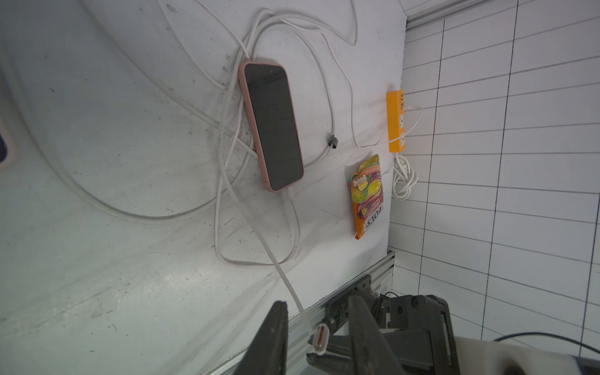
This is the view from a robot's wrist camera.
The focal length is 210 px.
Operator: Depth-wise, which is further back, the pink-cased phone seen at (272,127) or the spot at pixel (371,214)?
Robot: the spot at pixel (371,214)
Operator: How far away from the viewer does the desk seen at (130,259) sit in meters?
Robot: approximately 0.184 meters
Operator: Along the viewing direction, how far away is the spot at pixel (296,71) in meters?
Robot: approximately 0.318 meters
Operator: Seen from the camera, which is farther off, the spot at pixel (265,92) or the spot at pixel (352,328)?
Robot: the spot at pixel (265,92)
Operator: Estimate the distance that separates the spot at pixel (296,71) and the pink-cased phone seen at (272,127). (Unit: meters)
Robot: approximately 0.105 meters
